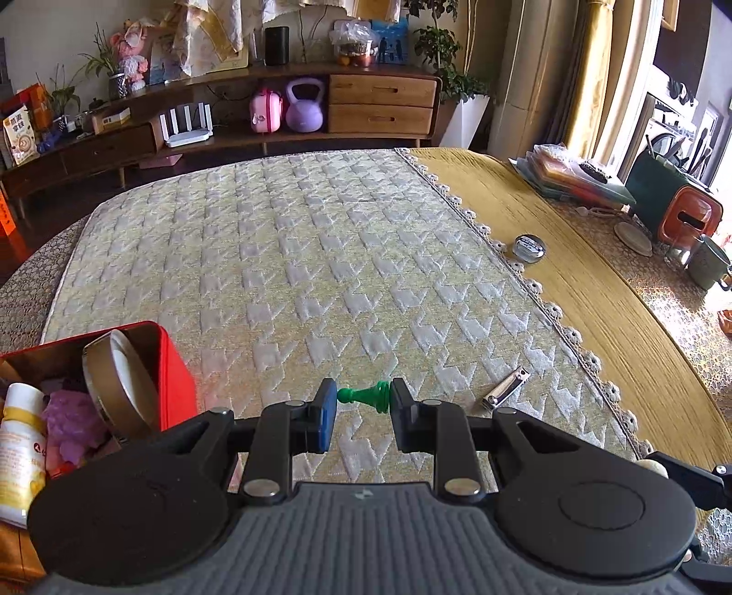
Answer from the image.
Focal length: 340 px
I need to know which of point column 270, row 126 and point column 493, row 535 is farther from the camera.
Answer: point column 270, row 126
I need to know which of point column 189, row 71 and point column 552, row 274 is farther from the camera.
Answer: point column 189, row 71
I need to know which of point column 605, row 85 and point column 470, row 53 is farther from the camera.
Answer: point column 470, row 53
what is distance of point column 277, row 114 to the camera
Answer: 1.37 m
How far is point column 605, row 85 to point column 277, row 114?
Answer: 1.58 m
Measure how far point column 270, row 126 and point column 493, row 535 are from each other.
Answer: 1.65 m
